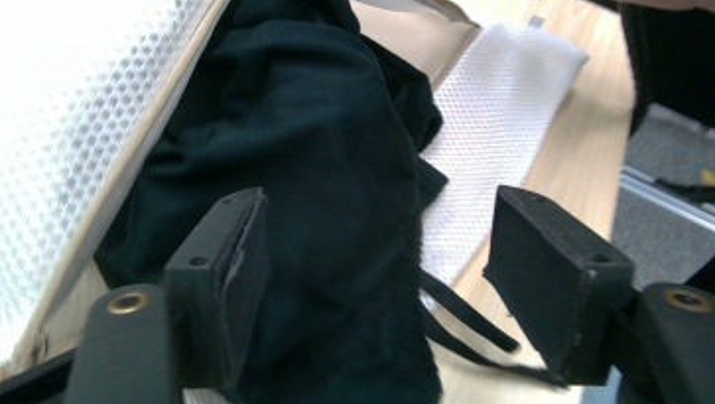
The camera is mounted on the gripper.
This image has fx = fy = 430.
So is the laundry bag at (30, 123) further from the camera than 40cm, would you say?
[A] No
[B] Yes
A
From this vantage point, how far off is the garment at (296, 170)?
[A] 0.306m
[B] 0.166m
B
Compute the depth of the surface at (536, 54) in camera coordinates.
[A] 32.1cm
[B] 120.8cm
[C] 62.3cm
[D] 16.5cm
A
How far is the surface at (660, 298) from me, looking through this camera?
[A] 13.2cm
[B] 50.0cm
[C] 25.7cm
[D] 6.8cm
D
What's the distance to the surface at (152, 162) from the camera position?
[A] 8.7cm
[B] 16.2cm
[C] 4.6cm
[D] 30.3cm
B
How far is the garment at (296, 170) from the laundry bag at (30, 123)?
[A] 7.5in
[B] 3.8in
B
